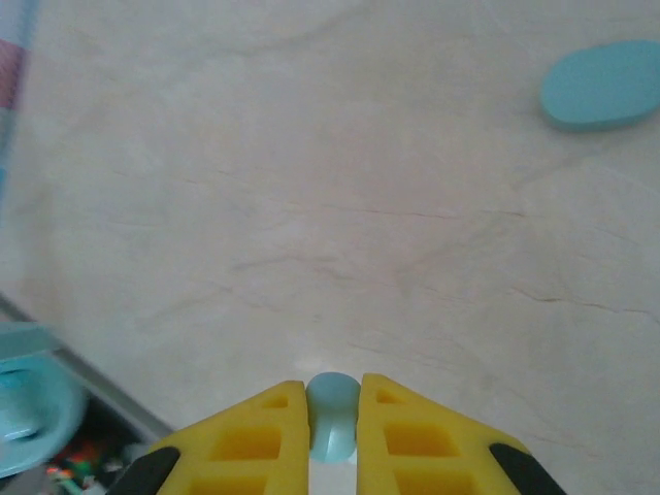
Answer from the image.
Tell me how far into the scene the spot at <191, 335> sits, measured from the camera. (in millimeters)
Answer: ~375 millimeters.
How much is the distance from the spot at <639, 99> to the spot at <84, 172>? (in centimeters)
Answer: ~50.6 centimeters.
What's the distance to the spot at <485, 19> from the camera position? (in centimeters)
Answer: ~26.0 centimeters.
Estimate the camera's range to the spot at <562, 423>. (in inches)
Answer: ~9.2 inches.
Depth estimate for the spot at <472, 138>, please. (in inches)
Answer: ~10.3 inches.
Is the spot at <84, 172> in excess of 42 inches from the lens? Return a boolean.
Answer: False
